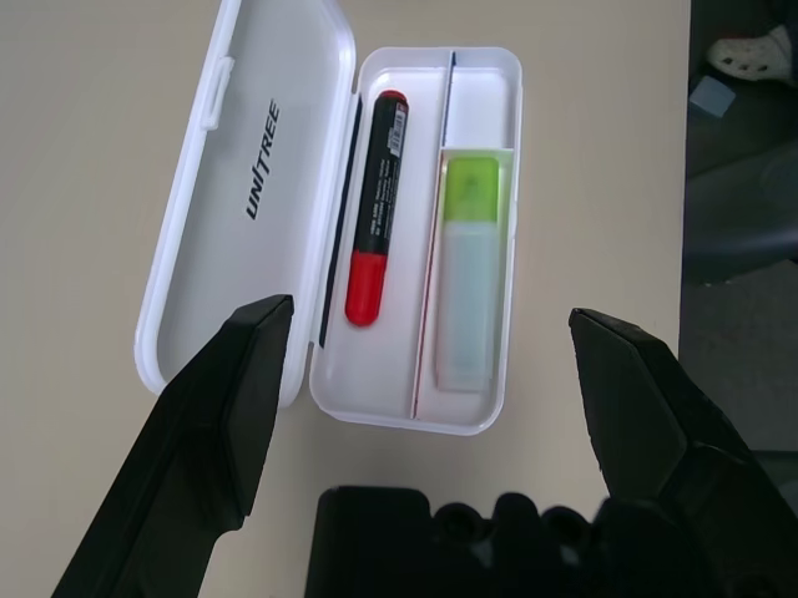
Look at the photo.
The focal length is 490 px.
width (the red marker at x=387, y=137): 0.7in
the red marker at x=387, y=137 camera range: 9.9in
